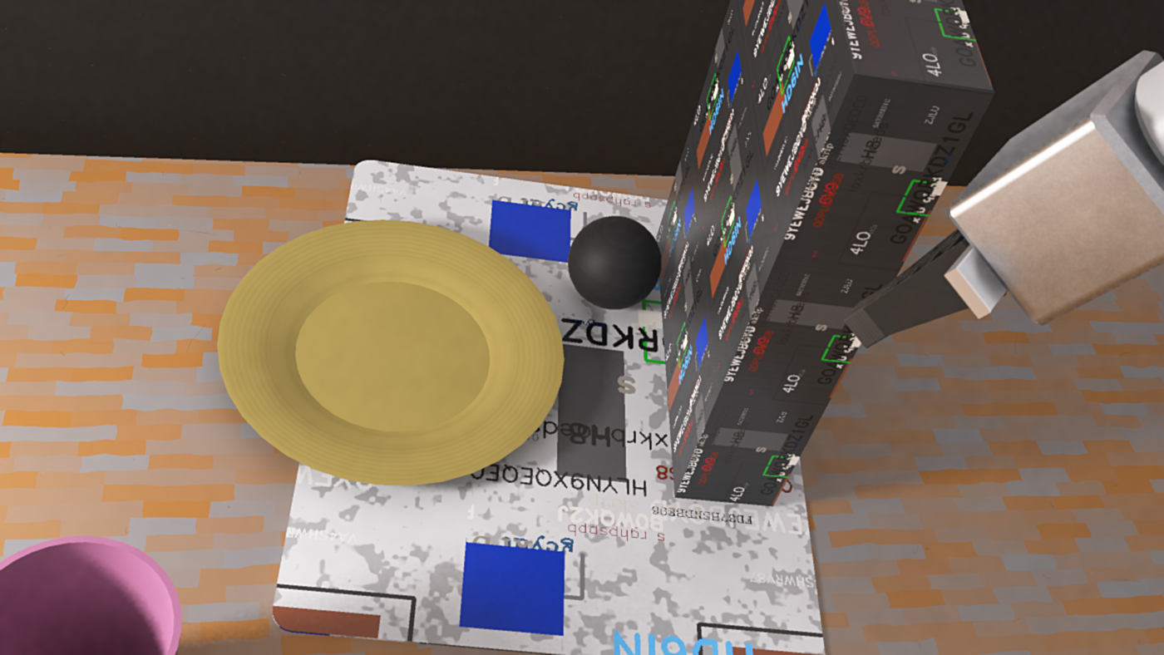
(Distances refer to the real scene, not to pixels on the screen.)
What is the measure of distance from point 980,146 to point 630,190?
0.544m

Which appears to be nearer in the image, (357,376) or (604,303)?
(357,376)

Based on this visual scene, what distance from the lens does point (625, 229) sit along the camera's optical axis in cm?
73.7

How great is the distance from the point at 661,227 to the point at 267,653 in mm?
365

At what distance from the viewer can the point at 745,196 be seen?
1.990 ft

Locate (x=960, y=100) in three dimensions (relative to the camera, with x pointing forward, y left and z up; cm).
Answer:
(47.9, -14.5, 8.7)

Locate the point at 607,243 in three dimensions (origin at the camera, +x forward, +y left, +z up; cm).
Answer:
(73.1, -1.5, 4.9)

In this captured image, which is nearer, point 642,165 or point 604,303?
point 604,303

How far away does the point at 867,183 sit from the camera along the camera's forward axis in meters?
0.511

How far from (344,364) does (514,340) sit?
0.322ft

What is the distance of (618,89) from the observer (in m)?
1.121

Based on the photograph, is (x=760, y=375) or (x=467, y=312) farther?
(x=467, y=312)

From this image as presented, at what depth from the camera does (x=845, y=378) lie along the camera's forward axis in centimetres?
77.0

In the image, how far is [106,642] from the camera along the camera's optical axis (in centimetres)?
56.1

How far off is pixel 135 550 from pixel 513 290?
11.65 inches

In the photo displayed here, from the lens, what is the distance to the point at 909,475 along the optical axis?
729mm

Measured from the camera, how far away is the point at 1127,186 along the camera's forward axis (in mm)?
378

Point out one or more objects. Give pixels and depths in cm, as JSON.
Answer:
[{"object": "plate", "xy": [390, 352], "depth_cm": 71.4}, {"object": "ball", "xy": [614, 263], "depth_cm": 72.9}]
